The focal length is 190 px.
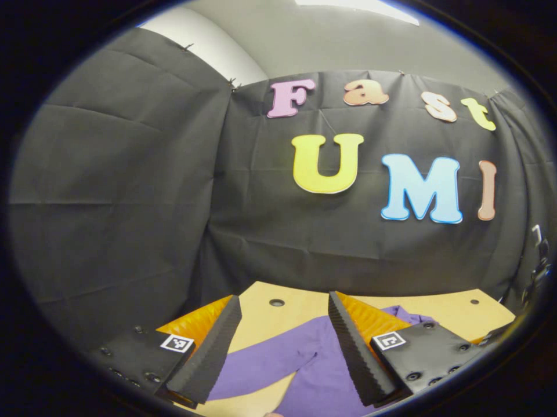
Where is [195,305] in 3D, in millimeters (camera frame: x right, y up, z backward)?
(-571, -747, -1014)

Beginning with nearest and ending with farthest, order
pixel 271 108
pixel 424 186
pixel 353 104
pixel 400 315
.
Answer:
pixel 400 315 → pixel 424 186 → pixel 353 104 → pixel 271 108

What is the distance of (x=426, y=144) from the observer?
66.9cm

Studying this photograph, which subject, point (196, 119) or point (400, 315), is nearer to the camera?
point (400, 315)

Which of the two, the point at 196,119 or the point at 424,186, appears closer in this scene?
the point at 424,186

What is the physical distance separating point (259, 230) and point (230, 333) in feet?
2.858

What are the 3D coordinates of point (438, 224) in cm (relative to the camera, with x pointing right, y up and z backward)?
(72.1, -7.7, -60.2)

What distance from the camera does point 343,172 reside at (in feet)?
2.763

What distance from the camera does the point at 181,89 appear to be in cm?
85.5

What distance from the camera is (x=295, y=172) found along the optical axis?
0.943 m

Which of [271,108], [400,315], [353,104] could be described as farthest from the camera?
[271,108]

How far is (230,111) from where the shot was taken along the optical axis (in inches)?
48.75

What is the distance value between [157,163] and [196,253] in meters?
0.653

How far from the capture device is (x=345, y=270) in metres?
0.769

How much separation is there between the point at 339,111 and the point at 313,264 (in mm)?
971

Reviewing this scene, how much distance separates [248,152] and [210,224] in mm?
567

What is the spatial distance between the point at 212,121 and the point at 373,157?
3.551 ft

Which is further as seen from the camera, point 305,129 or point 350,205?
point 305,129

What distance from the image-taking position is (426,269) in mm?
608

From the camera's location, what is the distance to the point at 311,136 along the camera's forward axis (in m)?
0.939

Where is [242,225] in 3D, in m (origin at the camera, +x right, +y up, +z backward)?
(-0.203, -0.108, -1.020)

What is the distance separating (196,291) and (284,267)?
658 mm

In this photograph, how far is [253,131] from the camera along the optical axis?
3.626 ft
